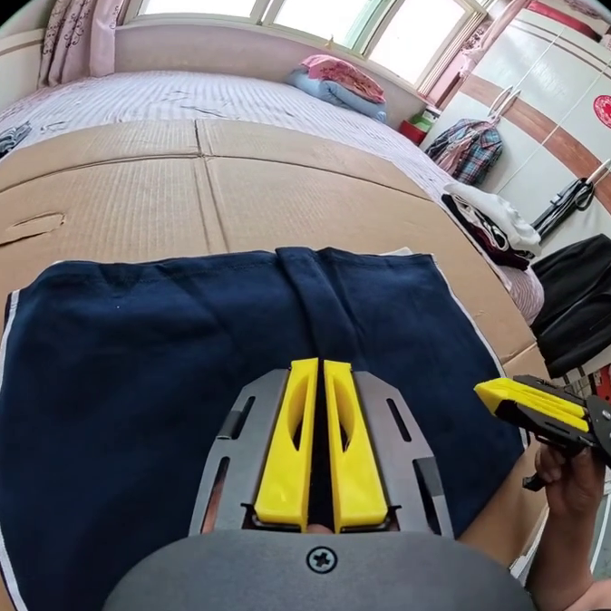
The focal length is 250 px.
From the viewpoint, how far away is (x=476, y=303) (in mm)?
630

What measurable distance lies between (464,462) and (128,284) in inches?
21.06

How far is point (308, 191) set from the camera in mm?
634

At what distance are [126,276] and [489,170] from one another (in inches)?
141.83

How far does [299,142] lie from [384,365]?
90.5cm

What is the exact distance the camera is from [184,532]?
152 millimetres

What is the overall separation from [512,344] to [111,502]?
91.4cm

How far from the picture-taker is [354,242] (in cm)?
55.6

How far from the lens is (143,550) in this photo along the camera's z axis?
0.418 ft

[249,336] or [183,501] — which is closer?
[183,501]

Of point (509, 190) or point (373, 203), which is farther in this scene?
point (509, 190)

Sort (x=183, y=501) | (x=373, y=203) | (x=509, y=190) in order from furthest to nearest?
(x=509, y=190) → (x=373, y=203) → (x=183, y=501)

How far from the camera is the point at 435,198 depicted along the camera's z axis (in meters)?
1.21

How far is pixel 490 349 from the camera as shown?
47.7 cm

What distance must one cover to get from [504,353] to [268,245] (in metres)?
0.64

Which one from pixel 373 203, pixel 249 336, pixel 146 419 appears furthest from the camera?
pixel 373 203

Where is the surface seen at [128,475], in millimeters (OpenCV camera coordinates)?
(-168, 145, 166)

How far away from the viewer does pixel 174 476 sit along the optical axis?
0.597ft

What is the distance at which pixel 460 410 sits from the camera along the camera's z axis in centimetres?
35.1

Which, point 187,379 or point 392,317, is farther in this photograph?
point 392,317

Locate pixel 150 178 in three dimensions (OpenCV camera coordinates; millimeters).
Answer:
(-333, -294, 479)

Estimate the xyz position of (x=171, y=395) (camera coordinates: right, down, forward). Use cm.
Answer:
(-13.6, 8.5, 22.6)
